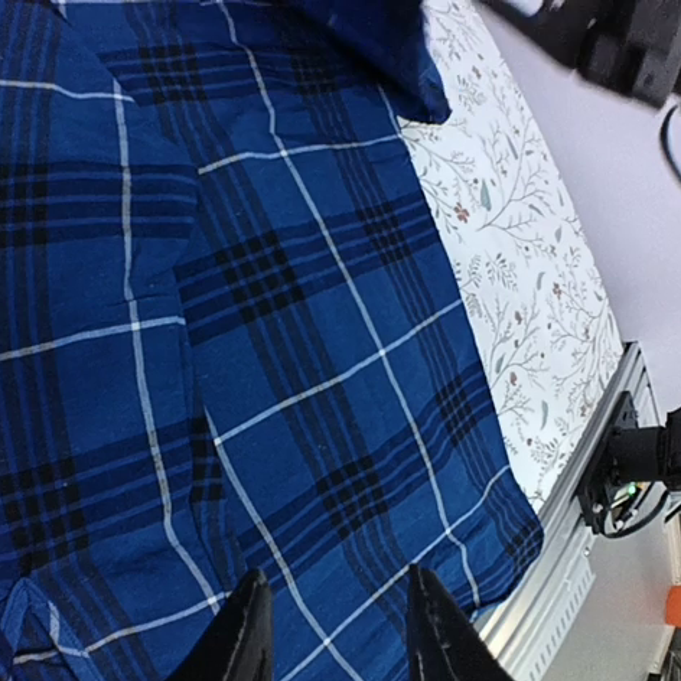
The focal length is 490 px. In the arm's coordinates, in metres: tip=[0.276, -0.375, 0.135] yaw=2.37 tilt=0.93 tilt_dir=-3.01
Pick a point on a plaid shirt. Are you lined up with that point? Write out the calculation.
Plaid shirt: at (170, 289)
Where the gripper would land if lowered straight down: (157, 519)
Error right in the picture ~ 0.001 m
Error up in the picture ~ 0.098 m
Picture right, in the arm's axes = (cos(yaw), sin(yaw)) = (cos(2.37), sin(2.37)) = (-0.717, 0.697)
Picture up, in the arm's axes = (-sin(yaw), cos(yaw)) = (-0.697, -0.717)
Move = error right * picture right + error up * picture up = 0.001 * (-0.717, 0.697) + 0.098 * (-0.697, -0.717) = (-0.069, -0.070) m
Target = tip + move = (0.276, -0.375) + (-0.069, -0.070) = (0.207, -0.445) m
Length of the move = sqrt((-0.069)**2 + (-0.070)**2) = 0.098 m
Lined up (within 0.02 m)? 0.098 >= 0.02, so no
